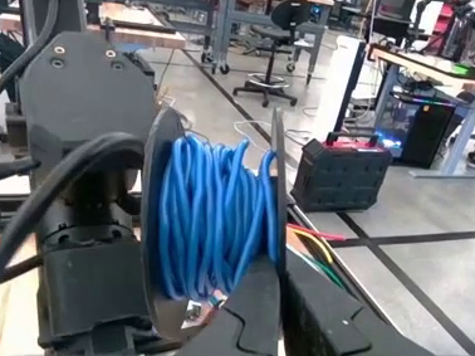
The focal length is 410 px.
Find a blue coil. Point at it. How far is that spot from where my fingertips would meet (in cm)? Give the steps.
Where the fingertips would meet: at (280, 275), depth ≈ 10.9 cm
Blue coil: at (215, 203), depth ≈ 11.6 cm
Ahead = object depth - fingertip depth = 11.6 - 10.9 = 0.7 cm
Right of the fingertips ≈ -1.8 cm
Down from the fingertips ≈ -1.9 cm
Total distance = sqrt(ahead^2 + right^2 + down^2) = sqrt(0.7^2 + (-1.8)^2 + (-1.9)^2) = 2.7 cm
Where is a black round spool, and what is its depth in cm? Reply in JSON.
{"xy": [169, 311], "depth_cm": 12.5}
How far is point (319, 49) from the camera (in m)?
4.796
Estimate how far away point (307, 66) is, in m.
4.920
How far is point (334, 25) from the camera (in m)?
4.816
